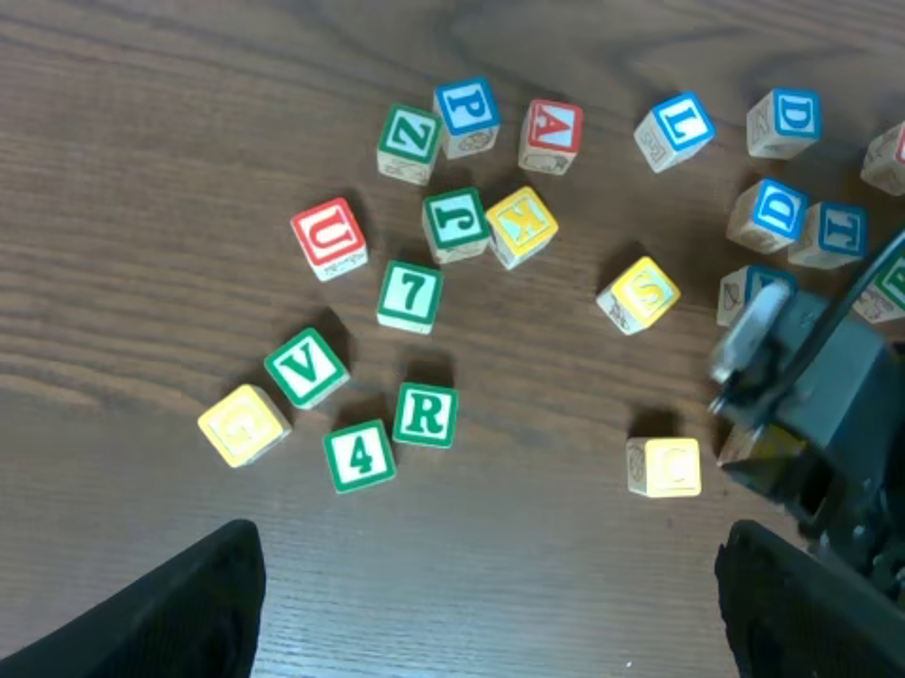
### Can you estimate how wide the yellow cube at (x=246, y=426) actually is?
Around 3.3 cm across.

### Would the yellow block at (x=523, y=223) make it through a 4.9 cm-wide passage? (Y/N)
Y

### How much is the distance from the yellow block at (x=523, y=223) to the yellow cube at (x=246, y=426)?
17.6 cm

